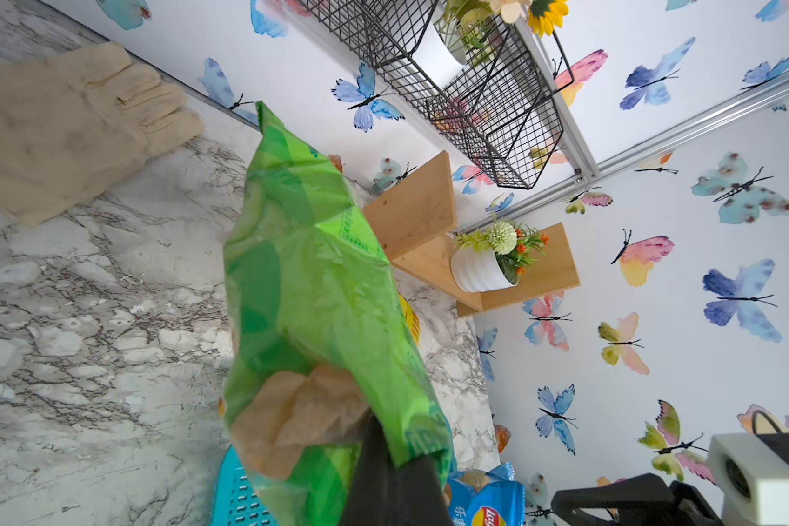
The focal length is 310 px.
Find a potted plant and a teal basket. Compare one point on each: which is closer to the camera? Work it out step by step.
Potted plant: at (493, 257), depth ≈ 63.9 cm
Teal basket: at (239, 509), depth ≈ 32.3 cm
Comparison: 32.3 < 63.9
Answer: teal basket
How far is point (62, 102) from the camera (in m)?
0.34
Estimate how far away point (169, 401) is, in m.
0.33
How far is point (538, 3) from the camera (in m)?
0.39
